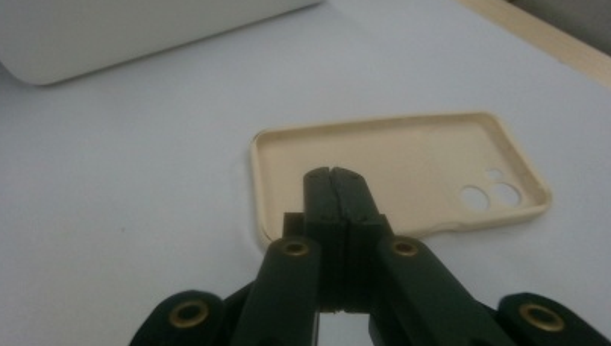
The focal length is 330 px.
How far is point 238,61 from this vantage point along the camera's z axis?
256mm

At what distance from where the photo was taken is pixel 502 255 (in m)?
0.177

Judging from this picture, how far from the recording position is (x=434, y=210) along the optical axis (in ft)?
0.621

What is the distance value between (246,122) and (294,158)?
4.5cm

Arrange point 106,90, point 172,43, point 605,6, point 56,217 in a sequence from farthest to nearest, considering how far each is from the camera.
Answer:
point 605,6 > point 172,43 > point 106,90 > point 56,217

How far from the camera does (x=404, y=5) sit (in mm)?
320

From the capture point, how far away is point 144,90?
23.1 centimetres

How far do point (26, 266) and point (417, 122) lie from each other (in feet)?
0.773

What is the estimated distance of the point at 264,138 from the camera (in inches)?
8.15

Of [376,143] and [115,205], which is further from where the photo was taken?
[376,143]

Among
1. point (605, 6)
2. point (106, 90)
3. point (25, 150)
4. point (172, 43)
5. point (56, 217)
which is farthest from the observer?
point (605, 6)

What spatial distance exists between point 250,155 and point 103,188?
0.279 feet

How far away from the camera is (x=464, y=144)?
0.718 feet

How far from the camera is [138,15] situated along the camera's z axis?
222mm

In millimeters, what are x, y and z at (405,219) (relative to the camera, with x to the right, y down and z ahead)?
(56, 26, 185)

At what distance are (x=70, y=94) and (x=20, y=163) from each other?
0.059 m

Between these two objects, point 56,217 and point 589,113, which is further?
point 589,113

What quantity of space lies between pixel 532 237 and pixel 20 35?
1.053 ft

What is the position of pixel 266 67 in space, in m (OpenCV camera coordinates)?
(-0.030, -0.081, 0.253)

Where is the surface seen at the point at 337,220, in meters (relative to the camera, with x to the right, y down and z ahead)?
(0.008, 0.012, 0.080)

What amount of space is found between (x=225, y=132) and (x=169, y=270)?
0.303 ft

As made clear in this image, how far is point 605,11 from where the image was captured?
68.18 inches

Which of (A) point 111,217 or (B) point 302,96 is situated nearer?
(A) point 111,217
